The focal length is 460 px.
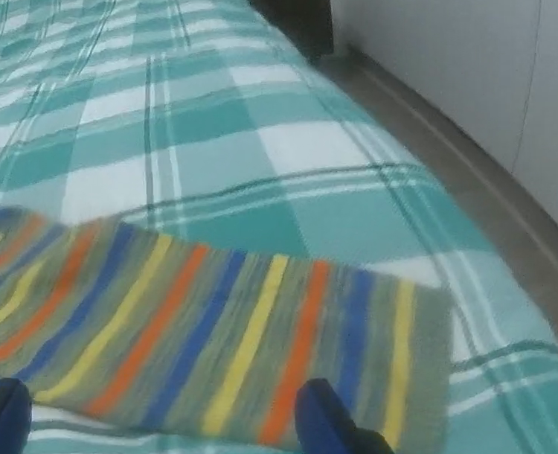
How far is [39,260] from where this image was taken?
0.937 feet

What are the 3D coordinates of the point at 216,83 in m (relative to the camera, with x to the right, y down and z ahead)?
(-0.064, -0.159, 0.489)

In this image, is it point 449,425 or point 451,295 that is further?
point 451,295

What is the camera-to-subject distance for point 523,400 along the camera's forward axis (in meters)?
0.208

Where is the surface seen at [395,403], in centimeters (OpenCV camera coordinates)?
(6.2, 8.4, 21.2)

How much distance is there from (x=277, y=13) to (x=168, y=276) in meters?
1.377

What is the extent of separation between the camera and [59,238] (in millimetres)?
311

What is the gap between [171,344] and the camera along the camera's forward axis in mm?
241

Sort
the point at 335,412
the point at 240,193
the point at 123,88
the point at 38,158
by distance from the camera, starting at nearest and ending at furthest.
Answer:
the point at 335,412 < the point at 240,193 < the point at 38,158 < the point at 123,88

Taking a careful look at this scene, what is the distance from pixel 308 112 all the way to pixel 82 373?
0.993 ft

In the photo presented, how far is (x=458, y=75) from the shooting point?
4.027 feet

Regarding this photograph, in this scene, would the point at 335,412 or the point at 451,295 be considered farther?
the point at 451,295

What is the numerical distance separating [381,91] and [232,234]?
4.782 ft

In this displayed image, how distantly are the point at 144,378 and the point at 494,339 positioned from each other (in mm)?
198

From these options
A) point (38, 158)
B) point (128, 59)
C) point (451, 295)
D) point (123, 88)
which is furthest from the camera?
point (128, 59)

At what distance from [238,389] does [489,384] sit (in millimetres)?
136

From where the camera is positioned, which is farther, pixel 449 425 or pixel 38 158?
pixel 38 158

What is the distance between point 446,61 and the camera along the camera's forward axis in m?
1.259

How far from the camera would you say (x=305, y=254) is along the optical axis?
0.286 meters

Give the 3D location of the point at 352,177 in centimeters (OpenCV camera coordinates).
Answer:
(5.6, -3.7, 34.3)

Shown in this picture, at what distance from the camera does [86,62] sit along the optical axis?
0.666m

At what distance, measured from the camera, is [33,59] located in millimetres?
772

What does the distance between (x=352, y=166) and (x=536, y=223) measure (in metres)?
0.895
